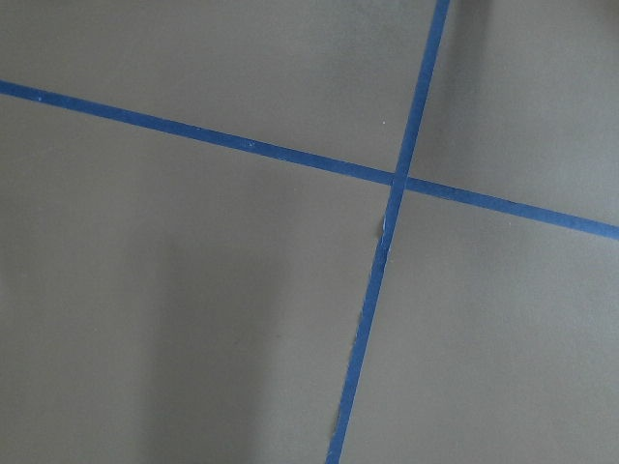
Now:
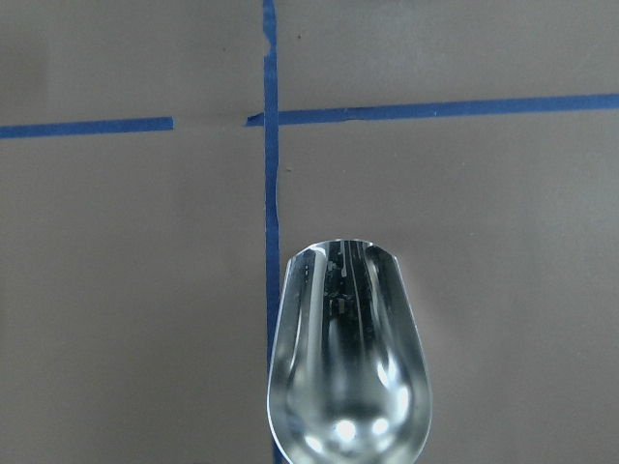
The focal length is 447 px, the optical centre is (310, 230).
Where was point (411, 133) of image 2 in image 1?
[14, 111]
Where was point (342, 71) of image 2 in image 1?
out of view
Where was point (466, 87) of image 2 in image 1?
[69, 84]
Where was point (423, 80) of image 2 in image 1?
[36, 68]
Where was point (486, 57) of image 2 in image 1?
[93, 64]
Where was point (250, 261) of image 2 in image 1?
out of view
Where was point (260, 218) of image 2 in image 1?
out of view
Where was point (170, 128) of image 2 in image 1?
out of view
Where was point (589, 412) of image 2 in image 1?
[91, 380]
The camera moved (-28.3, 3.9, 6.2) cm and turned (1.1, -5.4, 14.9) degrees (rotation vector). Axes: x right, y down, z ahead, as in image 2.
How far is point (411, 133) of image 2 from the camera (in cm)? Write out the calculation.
In image 1: (14, 111)
Lens distortion: small
Without the rotation = (14, 111) rotated by (-1.1, 5.4, -14.9) degrees = (54, 196)
Shift in x = 54 − 411 = -357 px
Pixels from centre = 54 − 310 = -256 px
Depth = (focal length × move right − pixels from centre × move ahead) ÷ shift = (447 × (-28.3) − (-256) × 6.2) ÷ (-357) = (-12650.1 − (-1587.2)) ÷ (-357) = -11062.9 ÷ (-357) = 31.0 cm
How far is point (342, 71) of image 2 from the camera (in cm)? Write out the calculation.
In image 1: out of view, so can't triangulate
Depth by eye ≈ 31.4 cm
